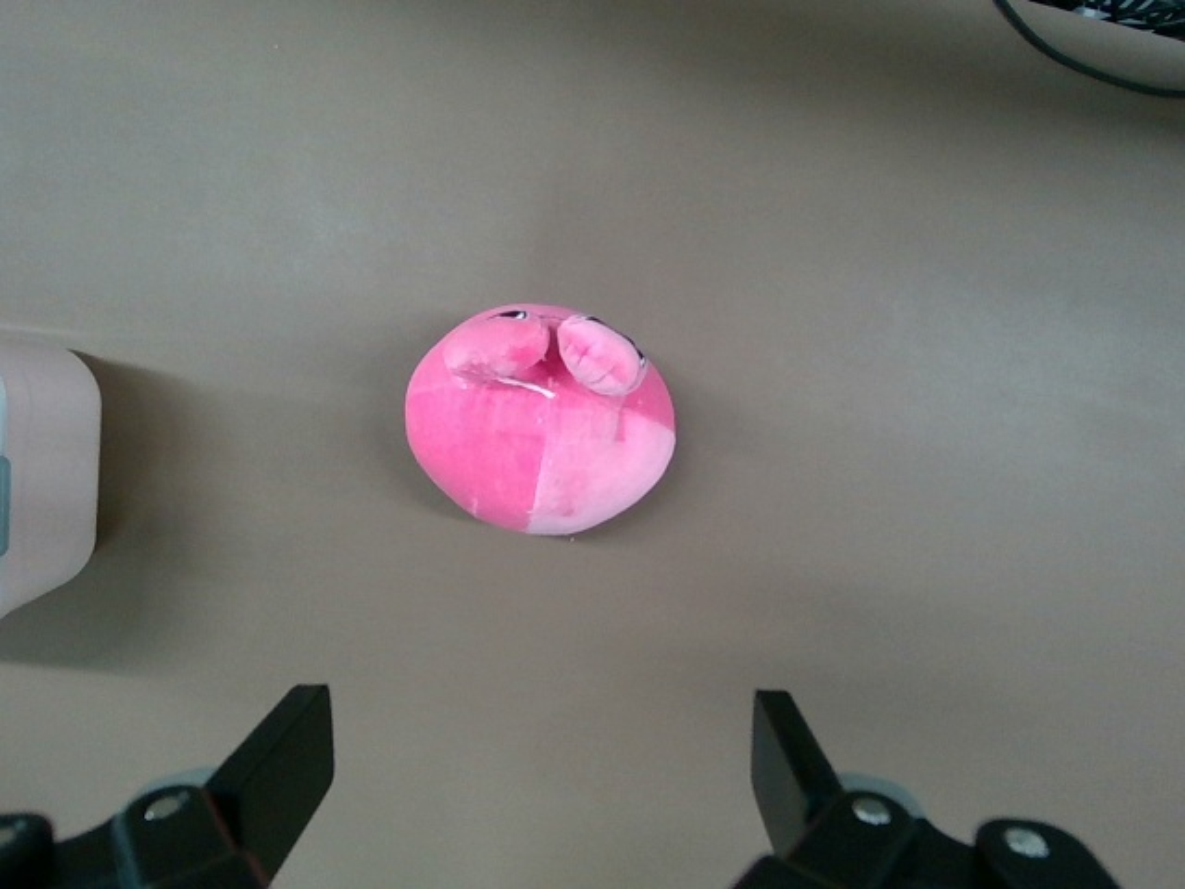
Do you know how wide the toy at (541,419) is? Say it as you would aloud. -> one hundred sixty-four millimetres
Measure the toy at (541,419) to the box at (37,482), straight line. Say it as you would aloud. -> three hundred fifty-four millimetres
